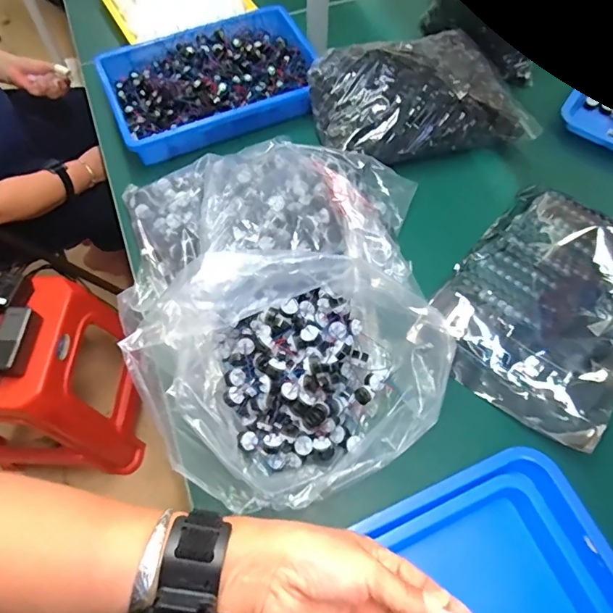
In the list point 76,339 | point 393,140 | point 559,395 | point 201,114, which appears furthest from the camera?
point 76,339

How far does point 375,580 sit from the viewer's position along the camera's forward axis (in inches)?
11.21

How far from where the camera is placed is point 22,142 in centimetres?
112.2

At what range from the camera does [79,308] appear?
3.411 feet

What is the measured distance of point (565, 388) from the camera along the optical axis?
1.970 feet

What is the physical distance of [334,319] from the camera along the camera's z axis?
584 millimetres

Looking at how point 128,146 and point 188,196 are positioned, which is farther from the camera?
point 128,146

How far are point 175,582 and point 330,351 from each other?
1.107 feet

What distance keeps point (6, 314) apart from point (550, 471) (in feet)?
3.20

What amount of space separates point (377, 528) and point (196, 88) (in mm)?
754

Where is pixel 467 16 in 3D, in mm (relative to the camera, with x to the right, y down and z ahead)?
(295, -530, 859)

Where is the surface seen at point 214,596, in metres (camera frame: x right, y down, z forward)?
(-0.053, 0.168, 0.271)

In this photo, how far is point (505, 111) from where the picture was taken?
30.77 inches

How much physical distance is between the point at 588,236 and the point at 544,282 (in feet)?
0.31

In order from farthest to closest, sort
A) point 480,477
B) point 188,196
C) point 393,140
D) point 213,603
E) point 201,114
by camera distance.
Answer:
point 201,114 > point 393,140 > point 188,196 > point 480,477 > point 213,603

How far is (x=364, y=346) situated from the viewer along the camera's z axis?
24.10 inches

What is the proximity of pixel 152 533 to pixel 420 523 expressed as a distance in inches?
13.57

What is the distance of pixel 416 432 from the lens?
535mm

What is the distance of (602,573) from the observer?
1.680 feet

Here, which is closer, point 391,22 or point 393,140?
point 393,140

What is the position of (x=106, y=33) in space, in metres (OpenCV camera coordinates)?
(-0.443, -0.605, 1.042)

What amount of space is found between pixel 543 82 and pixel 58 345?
42.97 inches

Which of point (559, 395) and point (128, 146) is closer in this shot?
point (559, 395)
